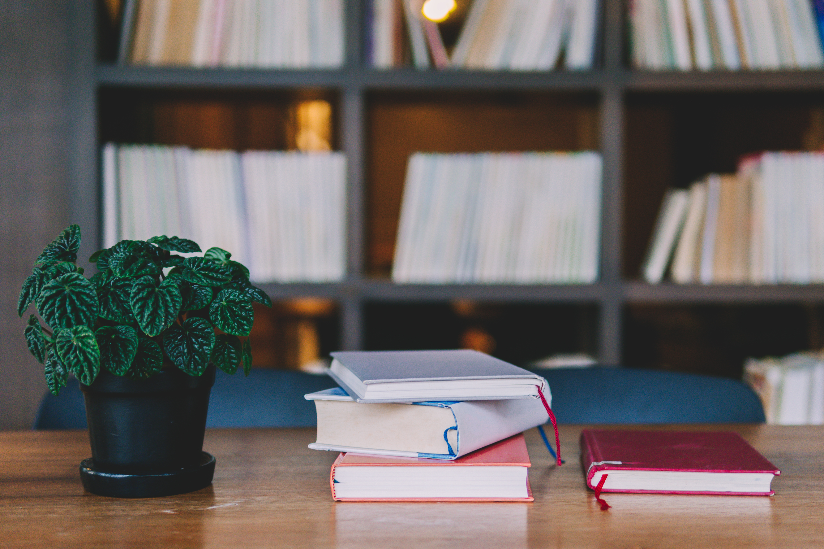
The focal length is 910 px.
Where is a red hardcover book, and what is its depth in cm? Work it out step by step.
Position in the image: (435, 476)
Opposite edges: (330, 481), (526, 472)
Size in the image = √((526 − 330)² + (481 − 472)²) = 196 px
True size ≈ 17.0 cm
Distance = focal length × true size / size in the image = 910 × 17.0 / 196 = 78.9 cm
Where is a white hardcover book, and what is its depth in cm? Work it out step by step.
Position in the image: (419, 425)
Opposite edges: (317, 428), (545, 421)
Size in the image = √((545 − 317)² + (428 − 421)²) = 228 px
True size ≈ 20.3 cm
Distance = focal length × true size / size in the image = 910 × 20.3 / 228 = 81.0 cm
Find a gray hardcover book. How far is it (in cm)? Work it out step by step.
Position in the image: (432, 376)
Opposite edges: (330, 371), (545, 381)
Size in the image = √((545 − 330)² + (381 − 371)²) = 215 px
True size ≈ 19.2 cm
Distance = focal length × true size / size in the image = 910 × 19.2 / 215 = 81.3 cm
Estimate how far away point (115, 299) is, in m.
0.757
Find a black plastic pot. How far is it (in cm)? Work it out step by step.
Position in the image: (147, 435)
Opposite edges: (86, 489), (213, 374)
Size in the image = √((213 − 86)² + (489 − 374)²) = 171 px
True size ≈ 14.8 cm
Distance = focal length × true size / size in the image = 910 × 14.8 / 171 = 78.8 cm
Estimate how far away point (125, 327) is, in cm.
74.9
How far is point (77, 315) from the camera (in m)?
0.738
